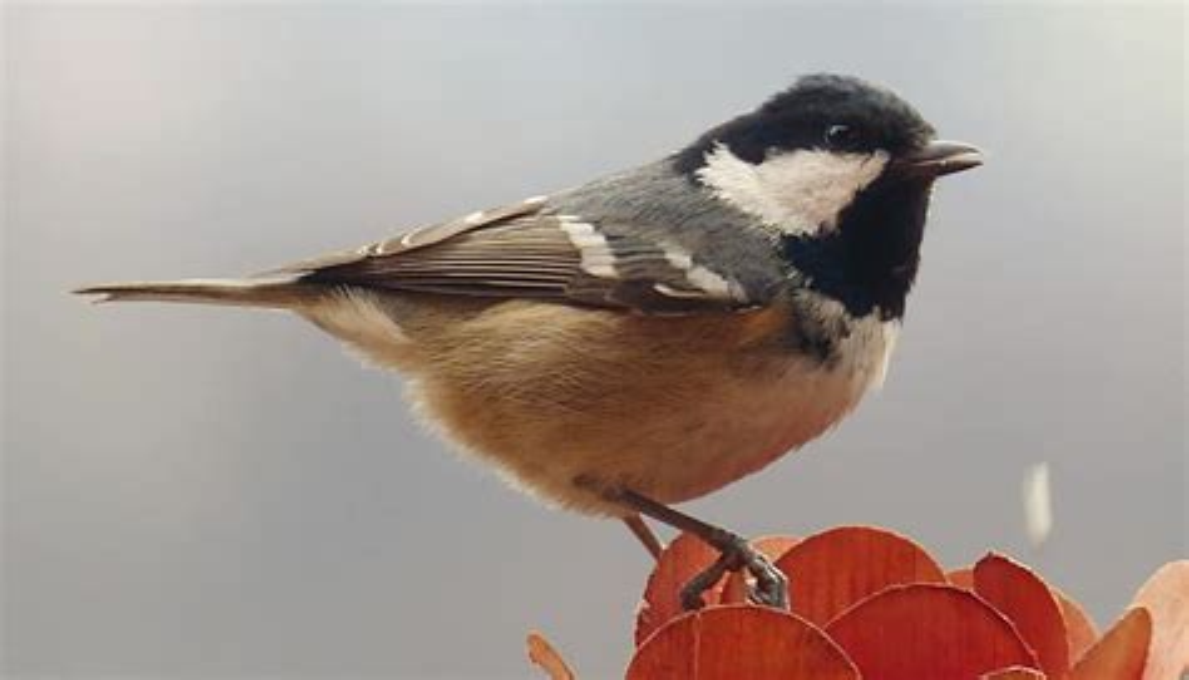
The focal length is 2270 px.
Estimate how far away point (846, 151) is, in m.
0.264
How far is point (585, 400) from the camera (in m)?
0.264
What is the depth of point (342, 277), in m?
0.280
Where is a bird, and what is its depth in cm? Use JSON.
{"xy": [648, 307], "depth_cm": 26.6}
